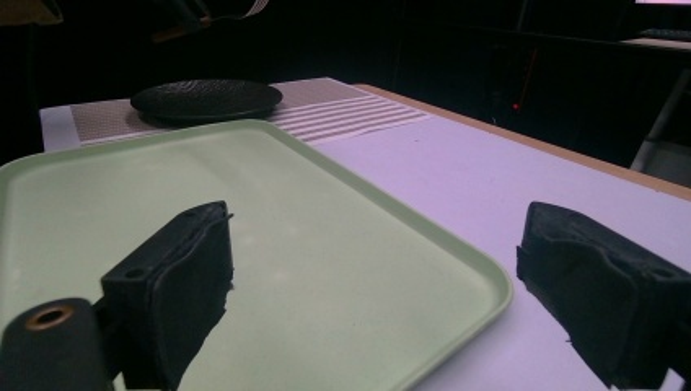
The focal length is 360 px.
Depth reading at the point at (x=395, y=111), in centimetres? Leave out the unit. 57.7
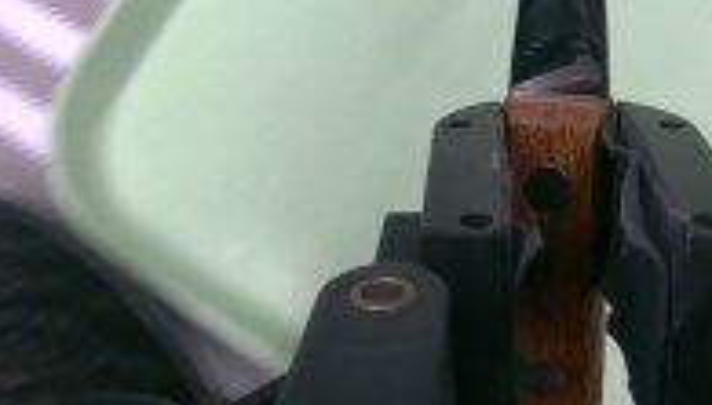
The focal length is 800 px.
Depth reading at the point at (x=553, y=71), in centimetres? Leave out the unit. 9.8
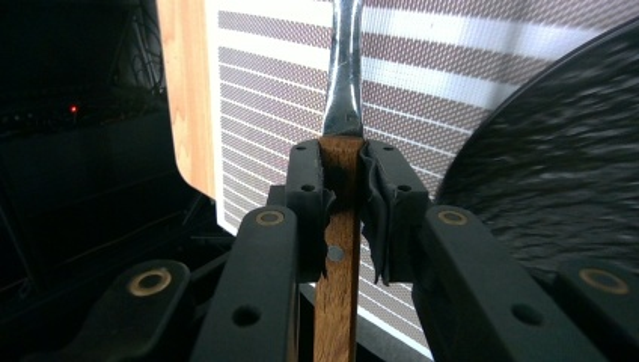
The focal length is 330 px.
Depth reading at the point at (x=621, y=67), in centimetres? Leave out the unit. 9.8
